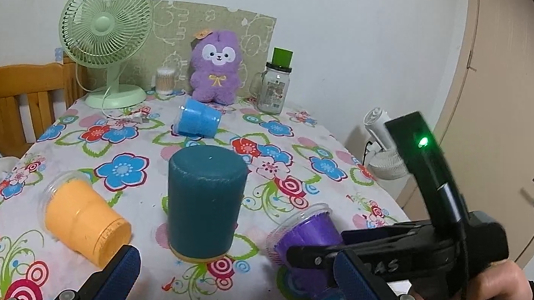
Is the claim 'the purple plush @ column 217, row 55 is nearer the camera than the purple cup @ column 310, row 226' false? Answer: Yes
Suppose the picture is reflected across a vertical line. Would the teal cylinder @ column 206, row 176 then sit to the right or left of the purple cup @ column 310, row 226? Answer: Right
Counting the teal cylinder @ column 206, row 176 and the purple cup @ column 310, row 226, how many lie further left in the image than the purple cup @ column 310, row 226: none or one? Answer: One
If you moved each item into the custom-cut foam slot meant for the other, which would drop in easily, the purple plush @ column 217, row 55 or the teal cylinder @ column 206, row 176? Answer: The teal cylinder
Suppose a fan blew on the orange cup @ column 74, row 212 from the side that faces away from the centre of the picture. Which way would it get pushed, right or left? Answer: Right
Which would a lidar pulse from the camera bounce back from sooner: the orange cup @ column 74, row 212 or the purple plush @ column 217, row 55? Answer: The orange cup
